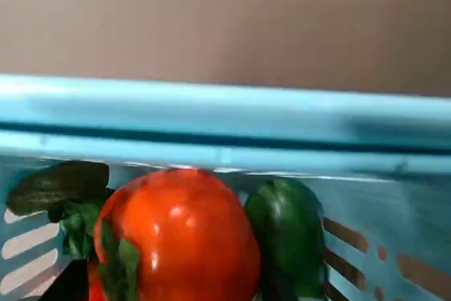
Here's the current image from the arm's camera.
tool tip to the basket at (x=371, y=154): 118 mm
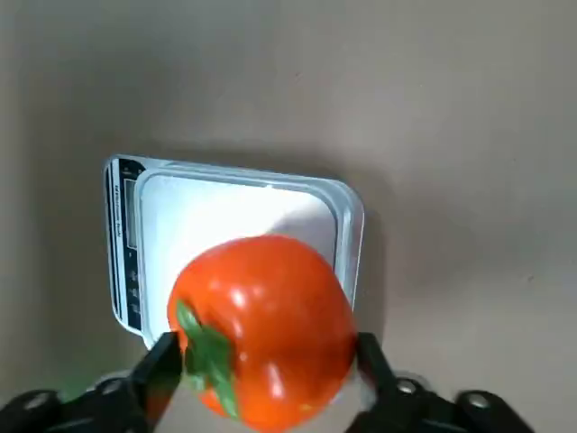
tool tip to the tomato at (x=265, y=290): 41 mm
